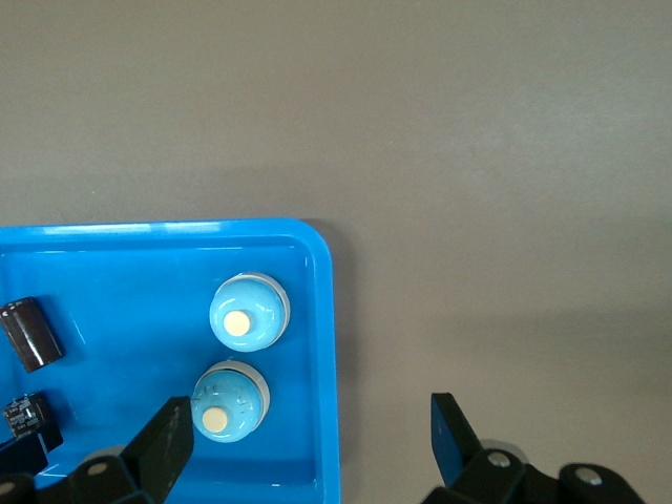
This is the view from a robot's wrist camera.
Question: what sideways move puts the gripper in line with the blue tray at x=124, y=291, in millimeters? Reply in plain English.
Answer: It comes to 175 millimeters left.

Question: Depth of the blue tray from the viewer, in millimeters? Reply in plain English.
Answer: Roughly 354 millimeters.

Question: Where does the blue tray lie vertically with respect to the gripper's line of approach, according to the wrist camera, in millimeters? Reply in plain English.
Answer: Around 5 millimeters up, I think.

